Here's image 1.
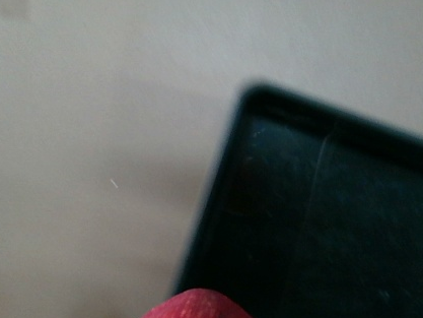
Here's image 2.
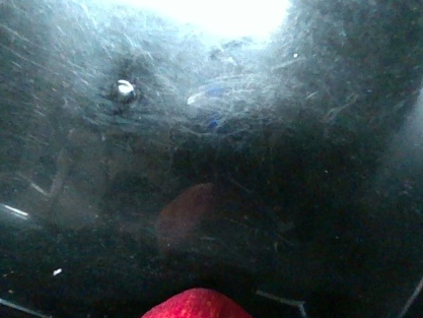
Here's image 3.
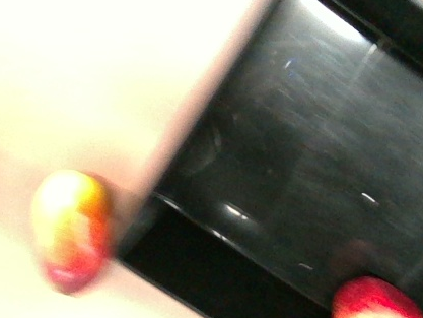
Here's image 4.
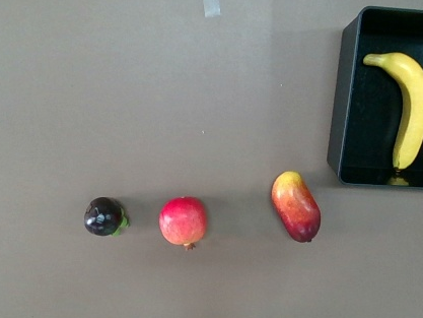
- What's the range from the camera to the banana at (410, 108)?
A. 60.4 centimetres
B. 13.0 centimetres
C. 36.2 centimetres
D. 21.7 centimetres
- A
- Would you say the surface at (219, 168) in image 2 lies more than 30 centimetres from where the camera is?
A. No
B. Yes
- A
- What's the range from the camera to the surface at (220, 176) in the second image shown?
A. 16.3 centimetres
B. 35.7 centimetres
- A
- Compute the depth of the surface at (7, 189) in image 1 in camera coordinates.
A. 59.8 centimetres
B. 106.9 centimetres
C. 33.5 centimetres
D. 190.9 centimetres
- C
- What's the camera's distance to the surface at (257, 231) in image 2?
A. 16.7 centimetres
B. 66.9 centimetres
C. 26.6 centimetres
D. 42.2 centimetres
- A
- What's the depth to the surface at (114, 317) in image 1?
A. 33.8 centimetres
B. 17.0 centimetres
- A
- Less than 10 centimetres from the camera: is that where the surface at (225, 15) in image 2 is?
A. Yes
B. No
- B
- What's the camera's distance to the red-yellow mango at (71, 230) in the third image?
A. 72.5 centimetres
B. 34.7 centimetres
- B
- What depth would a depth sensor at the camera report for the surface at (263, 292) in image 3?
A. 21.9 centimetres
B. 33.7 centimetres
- B
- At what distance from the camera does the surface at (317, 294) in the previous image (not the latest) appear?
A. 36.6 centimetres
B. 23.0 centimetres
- A
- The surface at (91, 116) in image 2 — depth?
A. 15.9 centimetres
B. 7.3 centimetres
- A
